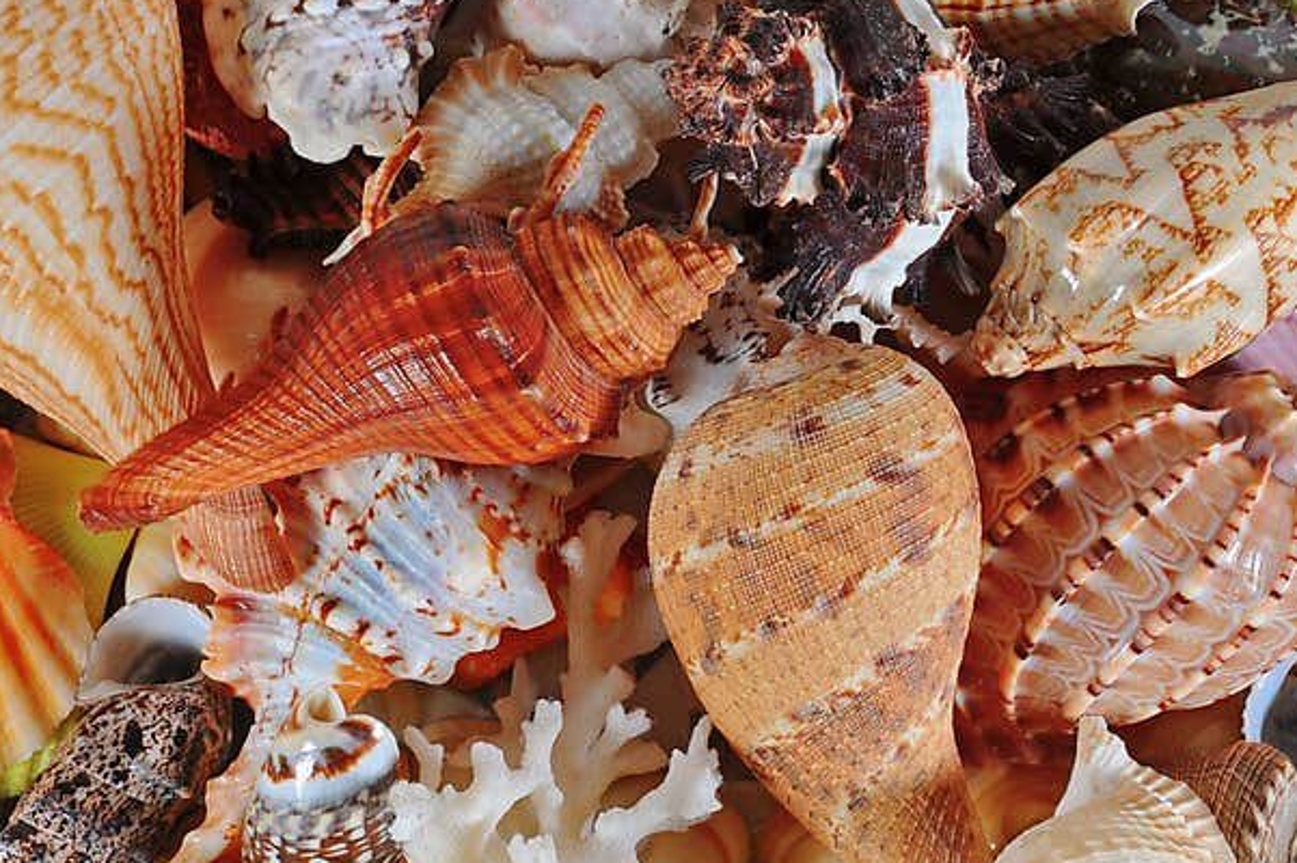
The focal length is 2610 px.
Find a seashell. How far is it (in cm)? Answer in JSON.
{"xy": [439, 359], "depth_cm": 37.0}
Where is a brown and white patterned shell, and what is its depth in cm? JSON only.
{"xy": [1192, 231], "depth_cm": 38.1}
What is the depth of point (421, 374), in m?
0.371
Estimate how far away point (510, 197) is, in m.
0.391
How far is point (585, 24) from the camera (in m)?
0.395
